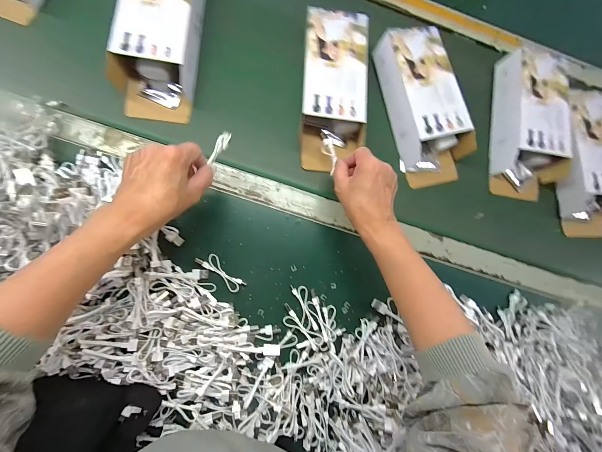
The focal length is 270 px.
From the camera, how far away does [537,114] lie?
0.447 metres

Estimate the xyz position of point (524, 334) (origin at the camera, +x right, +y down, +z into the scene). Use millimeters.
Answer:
(347, 169, 412)

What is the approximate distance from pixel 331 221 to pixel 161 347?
0.966 ft

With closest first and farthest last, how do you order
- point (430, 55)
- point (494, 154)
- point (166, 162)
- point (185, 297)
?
1. point (166, 162)
2. point (185, 297)
3. point (430, 55)
4. point (494, 154)

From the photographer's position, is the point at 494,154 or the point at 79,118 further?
the point at 494,154

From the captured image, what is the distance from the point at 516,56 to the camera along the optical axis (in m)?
0.466

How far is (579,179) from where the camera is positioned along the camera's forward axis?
1.478ft

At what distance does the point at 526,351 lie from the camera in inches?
15.82

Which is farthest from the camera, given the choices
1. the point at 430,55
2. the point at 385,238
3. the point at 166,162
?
the point at 430,55

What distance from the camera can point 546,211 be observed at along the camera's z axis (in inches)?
19.72

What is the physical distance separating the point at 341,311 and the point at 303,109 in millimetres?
310

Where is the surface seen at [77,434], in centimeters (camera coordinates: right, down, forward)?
(-26.0, 24.2, 30.8)

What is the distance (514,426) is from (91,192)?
493 mm

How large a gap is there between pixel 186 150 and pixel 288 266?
0.213 m

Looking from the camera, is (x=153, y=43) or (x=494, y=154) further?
(x=494, y=154)

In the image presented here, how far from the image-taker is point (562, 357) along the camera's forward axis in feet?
1.253

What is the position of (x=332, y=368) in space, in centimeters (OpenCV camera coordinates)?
(4.4, 19.9, 37.2)

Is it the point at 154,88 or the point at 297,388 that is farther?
the point at 154,88

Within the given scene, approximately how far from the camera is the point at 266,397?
0.361 meters

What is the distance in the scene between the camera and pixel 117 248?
0.247 meters

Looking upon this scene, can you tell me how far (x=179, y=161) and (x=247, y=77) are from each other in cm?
29.1

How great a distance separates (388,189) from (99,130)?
42.6 cm

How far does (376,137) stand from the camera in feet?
1.664
